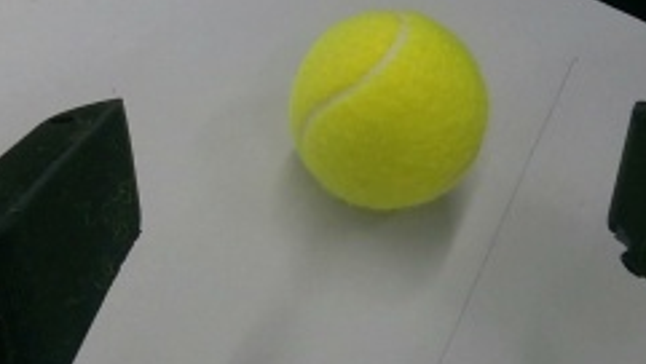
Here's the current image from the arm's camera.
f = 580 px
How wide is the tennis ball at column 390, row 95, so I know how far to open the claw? 6.2 cm
